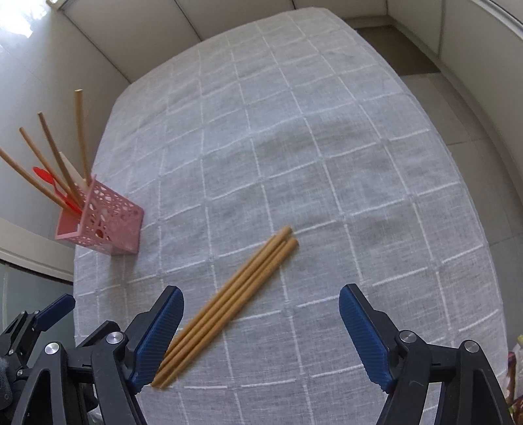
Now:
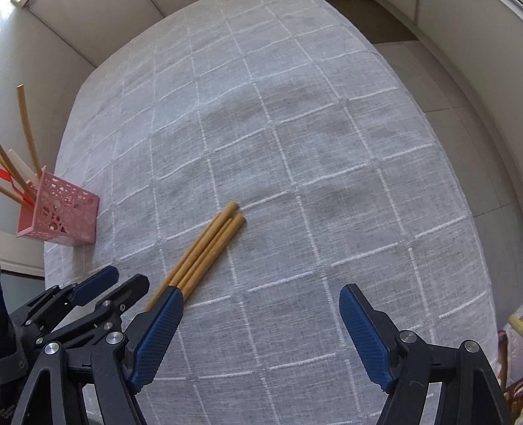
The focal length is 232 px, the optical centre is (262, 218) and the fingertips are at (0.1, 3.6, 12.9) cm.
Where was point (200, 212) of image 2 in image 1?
[254, 233]
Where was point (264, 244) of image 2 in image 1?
[314, 265]
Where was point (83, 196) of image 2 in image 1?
[128, 208]
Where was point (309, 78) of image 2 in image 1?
[354, 117]
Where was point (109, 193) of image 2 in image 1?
[156, 207]
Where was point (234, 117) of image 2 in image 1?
[287, 148]
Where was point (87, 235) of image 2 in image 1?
[130, 245]
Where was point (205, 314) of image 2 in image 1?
[254, 327]
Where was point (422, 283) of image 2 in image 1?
[446, 301]
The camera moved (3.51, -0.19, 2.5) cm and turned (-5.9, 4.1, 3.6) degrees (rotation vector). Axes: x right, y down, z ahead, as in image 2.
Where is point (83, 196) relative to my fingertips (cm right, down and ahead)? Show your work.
Same point in image 1: (128, 208)
Lens distortion: too large to triangulate
Estimated depth: about 23.9 cm
Right of the camera: about -23.7 cm
Down from the camera: about -2.8 cm
Offset = (right, down, depth) - fingertips = (-23.7, -2.8, 23.9) - (0.1, 3.6, 12.9) = (-23.8, -6.4, 11.0) cm
Is that point where the fingertips would close? no
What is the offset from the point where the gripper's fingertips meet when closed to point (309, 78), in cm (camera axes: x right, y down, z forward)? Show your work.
Same point in image 1: (354, 117)
Lens distortion: too large to triangulate
Estimated depth: about 22.3 cm
Right of the camera: about 5.3 cm
Down from the camera: about -15.7 cm
Offset = (right, down, depth) - fingertips = (5.3, -15.7, 22.3) - (0.1, 3.6, 12.9) = (5.2, -19.3, 9.4) cm
Is that point where the fingertips would close? no
